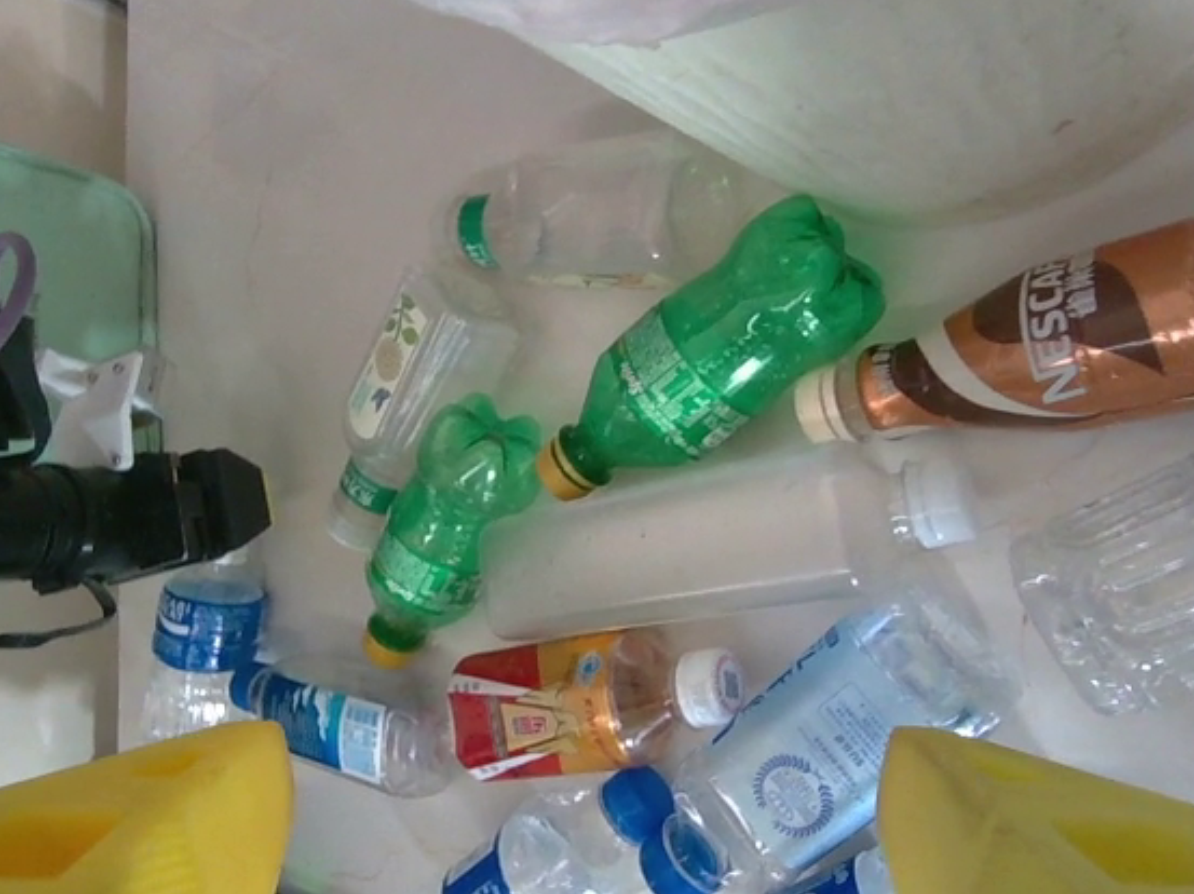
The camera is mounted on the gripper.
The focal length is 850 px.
1. Does nudging the green bottle at (476, 461) on its right side, as the camera sees it, move it farther or closer, relative to the white cap at (711, 683)?
farther
2. Which side of the green bottle at (476, 461) would I tap, left or right as seen in the image, to move it closer to the white cap at (711, 683)?
left
